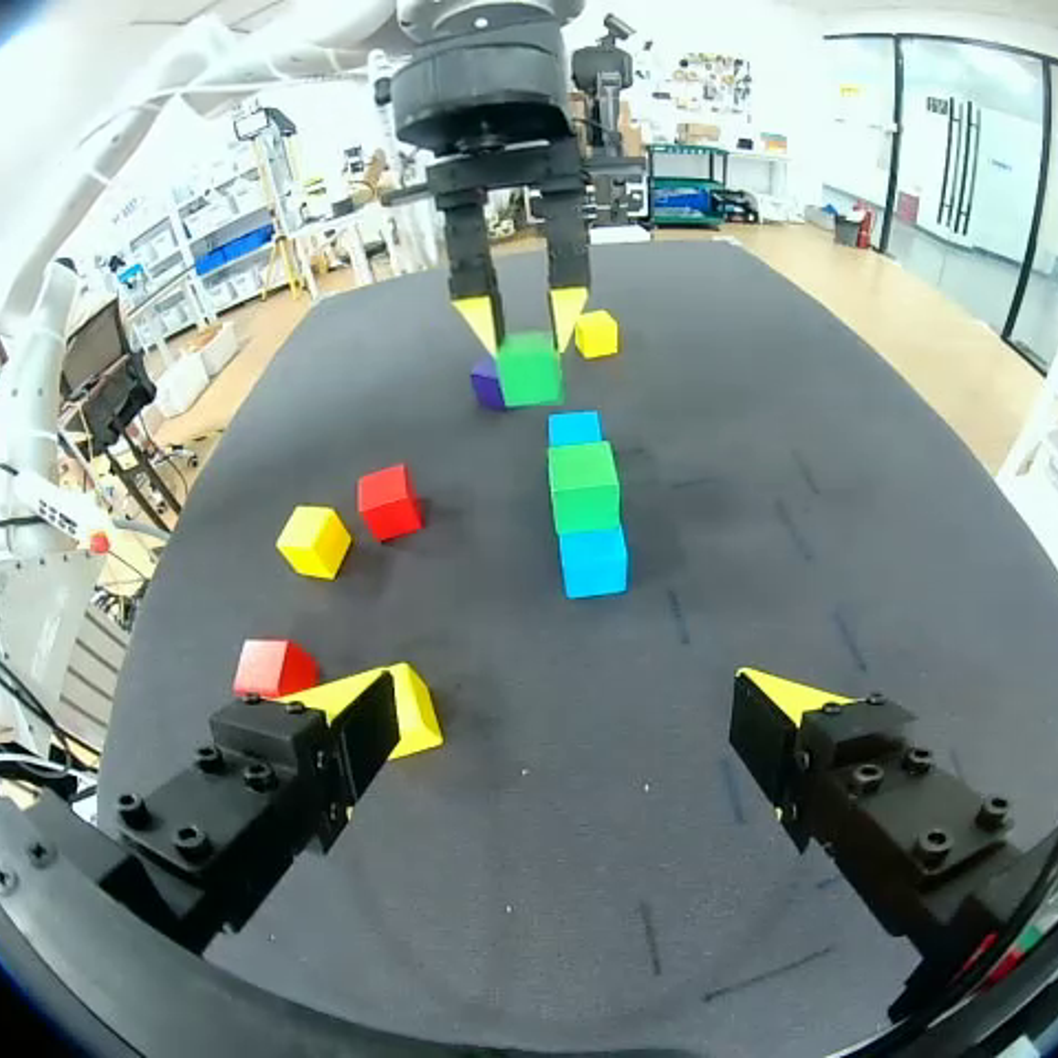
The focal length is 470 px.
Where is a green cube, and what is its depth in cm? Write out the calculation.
Position in the image: (583, 479)
Edges: (580, 446), (589, 529)
Span in pixels = √((589 - 580)² + (529 - 446)²) = 83 px
True span ≈ 3.9 cm
Depth = focal length · true span / span in pixels = 470 · 3.9 / 83 = 22.1 cm
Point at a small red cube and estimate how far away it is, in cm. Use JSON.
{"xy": [386, 505], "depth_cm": 24.8}
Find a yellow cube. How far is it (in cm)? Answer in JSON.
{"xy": [314, 541], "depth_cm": 22.9}
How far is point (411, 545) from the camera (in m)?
0.262
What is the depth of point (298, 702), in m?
0.071
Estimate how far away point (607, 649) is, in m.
0.213
